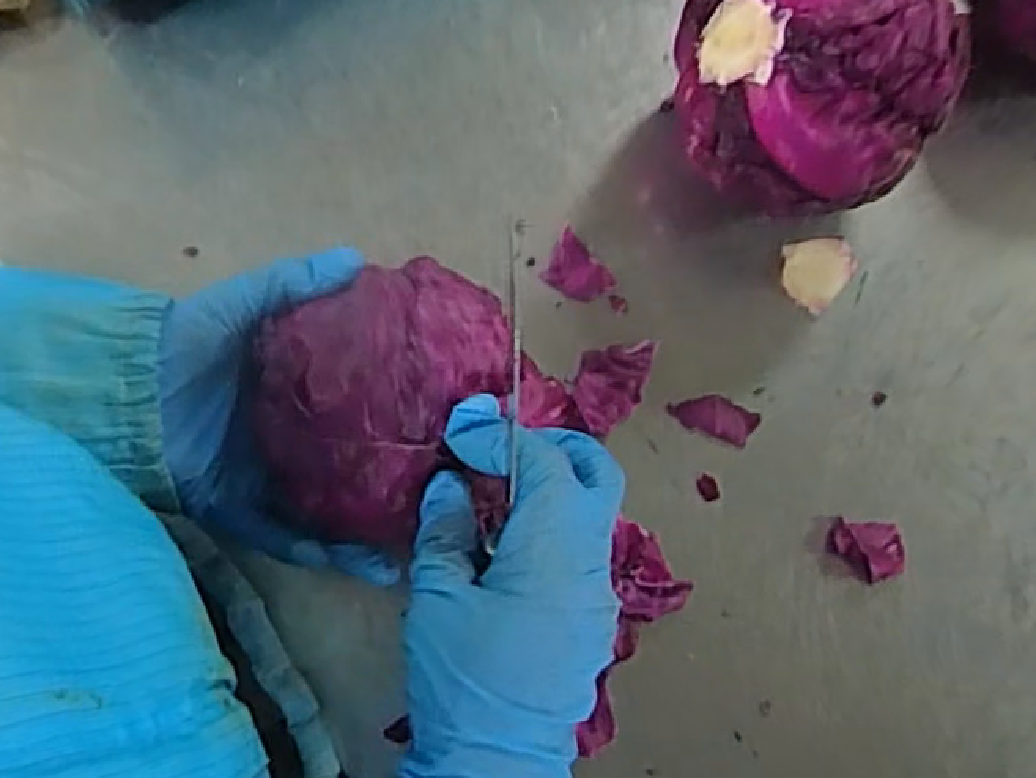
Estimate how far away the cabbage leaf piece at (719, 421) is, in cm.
45.5
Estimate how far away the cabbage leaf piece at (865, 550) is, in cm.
43.9
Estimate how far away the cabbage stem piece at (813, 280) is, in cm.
47.3
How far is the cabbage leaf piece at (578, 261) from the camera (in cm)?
47.0
